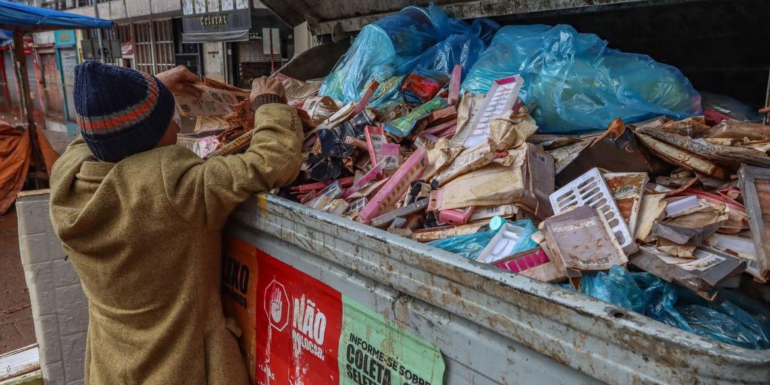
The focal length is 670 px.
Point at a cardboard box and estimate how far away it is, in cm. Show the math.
Location: (582, 241)
Edge pixels: (543, 223), (626, 262)
Span in the image = sqrt((626 - 543)^2 + (262 - 223)^2) = 92 px
Actual span: about 19.0 cm
Depth = focal length * actual span / span in the image = 670 * 19.0 / 92 = 138.4 cm
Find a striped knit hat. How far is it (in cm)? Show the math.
Location: (120, 109)
Edge pixels: (75, 76), (159, 139)
Span in the image = sqrt((159 - 75)^2 + (139 - 76)^2) = 105 px
Actual span: about 26.8 cm
Depth = focal length * actual span / span in the image = 670 * 26.8 / 105 = 171.0 cm
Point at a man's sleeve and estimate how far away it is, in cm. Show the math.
Location: (236, 171)
Edge pixels: (173, 206), (301, 131)
Span in the image = sqrt((301 - 173)^2 + (206 - 131)^2) = 148 px
Actual span: about 38.2 cm
Depth = focal length * actual span / span in the image = 670 * 38.2 / 148 = 172.9 cm
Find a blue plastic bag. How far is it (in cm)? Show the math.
Location: (582, 80)
Edge pixels: (476, 62), (700, 103)
Span in the image = sqrt((700 - 476)^2 + (103 - 62)^2) = 228 px
Actual span: about 74.2 cm
Depth = focal length * actual span / span in the image = 670 * 74.2 / 228 = 218.0 cm
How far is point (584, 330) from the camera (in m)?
1.093
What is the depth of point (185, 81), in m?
2.283
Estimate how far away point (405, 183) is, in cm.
195.5
